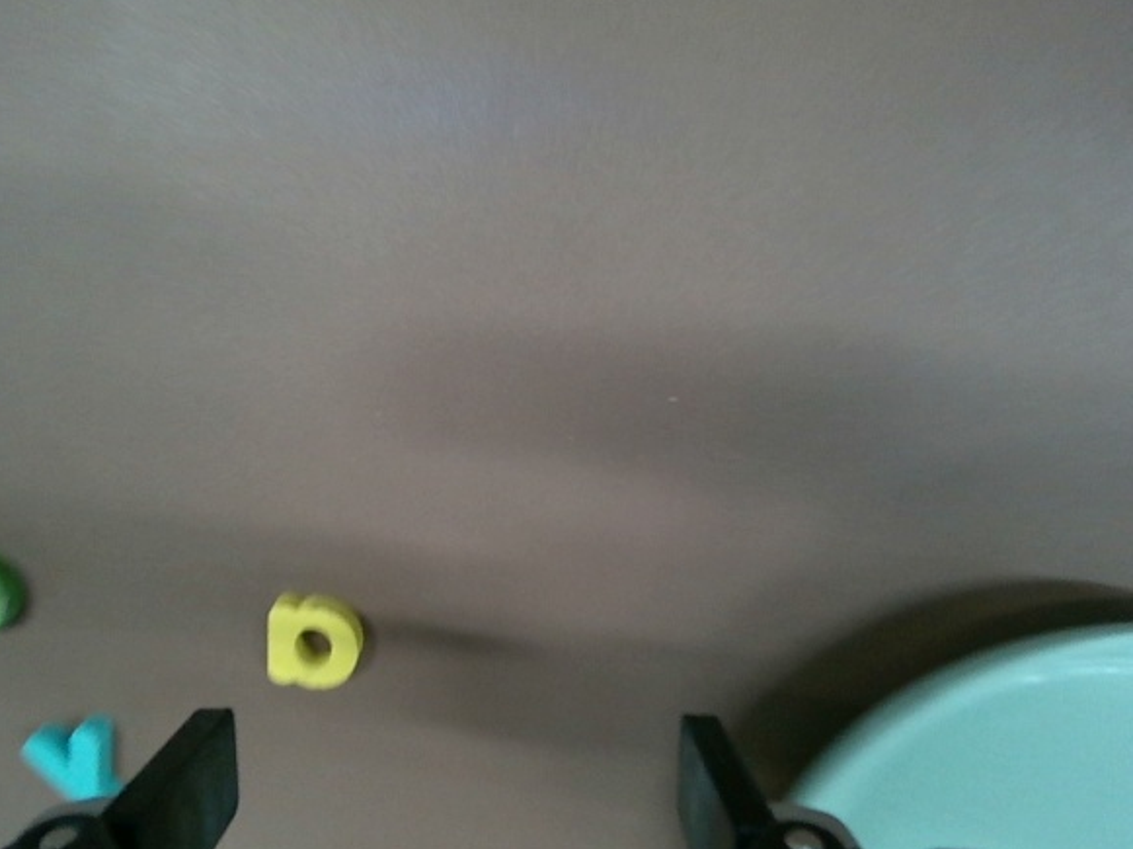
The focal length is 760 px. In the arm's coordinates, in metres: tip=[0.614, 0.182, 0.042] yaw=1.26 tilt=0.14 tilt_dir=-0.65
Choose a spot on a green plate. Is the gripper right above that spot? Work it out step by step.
Green plate: pixel (989, 738)
Spot straight below the gripper: (481, 629)
Gap right in the image ≈ 0.138 m
Gap up in the image ≈ -0.028 m
Image right, in the arm's axes = (cos(yaw), sin(yaw)) = (cos(1.26), sin(1.26)) = (0.306, 0.952)
Image up, in the arm's axes = (-sin(yaw), cos(yaw)) = (-0.952, 0.306)
Move = gap right × image right + gap up × image up = 0.138 × (0.306, 0.952) + (-0.028) × (-0.952, 0.306) = (0.069, 0.123) m
New position = tip + move = (0.614, 0.182) + (0.069, 0.123) = (0.683, 0.305) m
Distance to move = √(0.069² + 0.123²) = 0.141 m
Lined up (within 0.02 m)? 0.141 ≥ 0.02, so no
